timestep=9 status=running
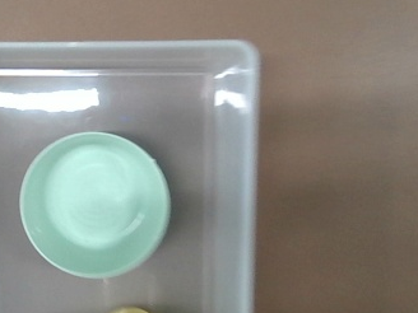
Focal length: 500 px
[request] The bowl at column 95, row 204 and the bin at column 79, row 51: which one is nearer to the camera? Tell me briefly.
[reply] The bin is closer to the camera.
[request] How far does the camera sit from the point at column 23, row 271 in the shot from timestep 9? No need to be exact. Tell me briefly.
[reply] It's roughly 44 centimetres from the lens.
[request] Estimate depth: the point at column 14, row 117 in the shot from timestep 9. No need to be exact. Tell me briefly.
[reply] I'd say 42 centimetres.
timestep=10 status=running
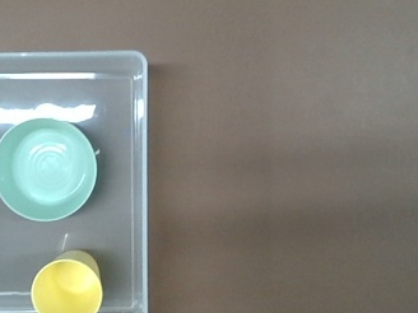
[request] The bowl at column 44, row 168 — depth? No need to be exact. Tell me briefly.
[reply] Roughly 59 centimetres from the viewpoint.
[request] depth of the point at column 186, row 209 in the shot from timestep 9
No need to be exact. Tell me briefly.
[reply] Estimated at 46 centimetres.
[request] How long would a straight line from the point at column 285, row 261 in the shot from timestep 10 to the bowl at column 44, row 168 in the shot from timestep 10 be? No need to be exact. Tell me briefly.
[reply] Just about 32 centimetres.
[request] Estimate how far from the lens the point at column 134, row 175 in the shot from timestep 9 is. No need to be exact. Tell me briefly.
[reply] Approximately 45 centimetres.
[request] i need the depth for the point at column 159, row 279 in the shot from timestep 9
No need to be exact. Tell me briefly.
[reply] Estimated at 46 centimetres.
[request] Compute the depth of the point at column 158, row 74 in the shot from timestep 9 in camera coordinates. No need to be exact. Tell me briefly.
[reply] Close to 44 centimetres.
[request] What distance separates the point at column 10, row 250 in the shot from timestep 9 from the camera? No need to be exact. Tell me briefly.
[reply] About 43 centimetres from the camera.
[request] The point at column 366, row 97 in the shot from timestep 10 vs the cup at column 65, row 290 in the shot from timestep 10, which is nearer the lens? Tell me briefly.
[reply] The cup at column 65, row 290 in the shot from timestep 10 is closest.
